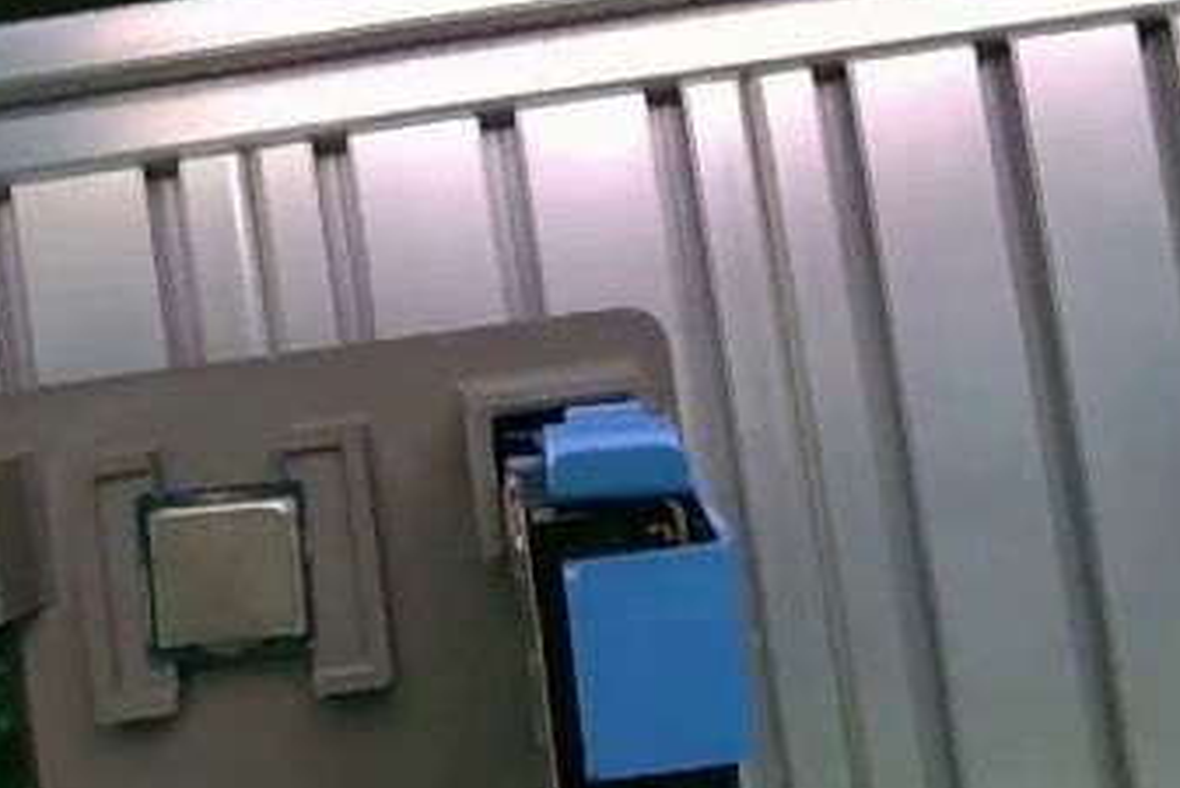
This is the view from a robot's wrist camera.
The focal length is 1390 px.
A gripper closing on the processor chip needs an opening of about 1.3 in.
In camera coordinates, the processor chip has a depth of 11.8 in.
